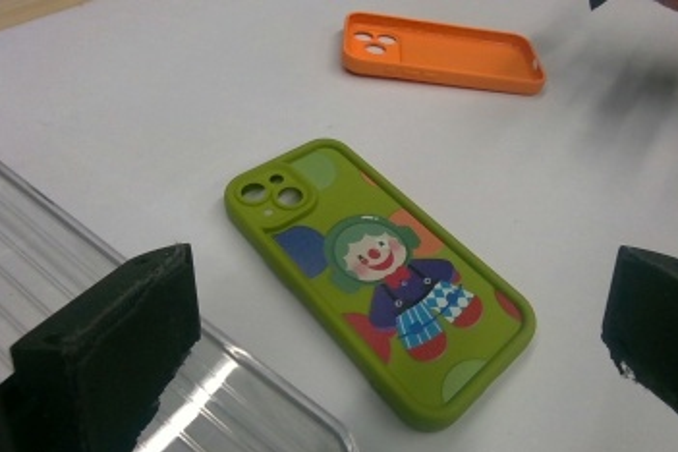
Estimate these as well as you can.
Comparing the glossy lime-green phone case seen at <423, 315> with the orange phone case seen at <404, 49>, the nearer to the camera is the glossy lime-green phone case.
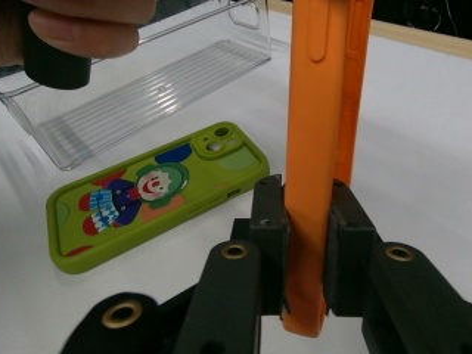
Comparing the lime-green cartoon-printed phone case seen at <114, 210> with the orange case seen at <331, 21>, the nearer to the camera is the orange case.
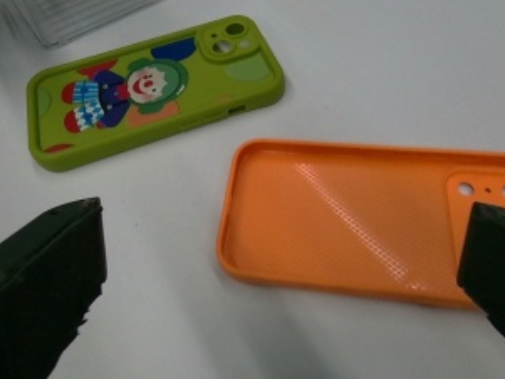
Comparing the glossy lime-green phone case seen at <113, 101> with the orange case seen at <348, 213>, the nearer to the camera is the orange case.
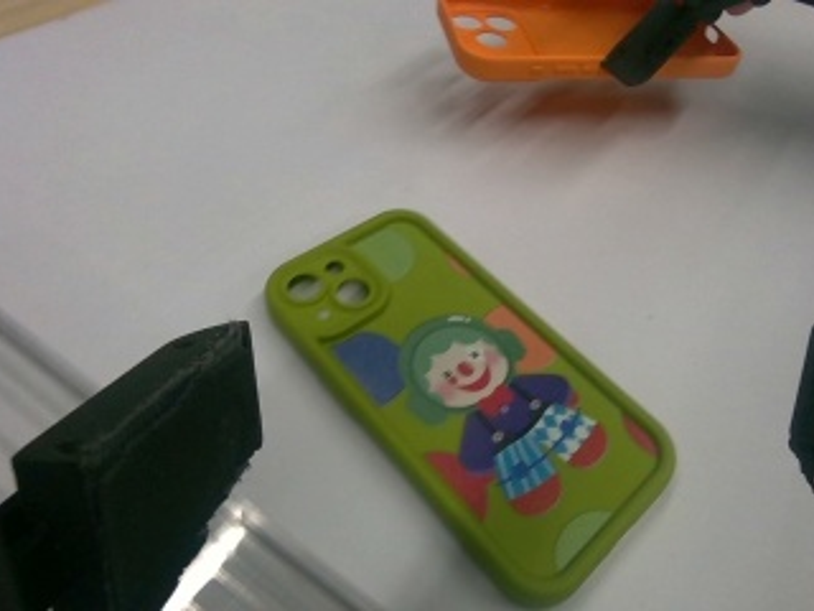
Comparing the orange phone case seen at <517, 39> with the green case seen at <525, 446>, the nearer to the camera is the green case.
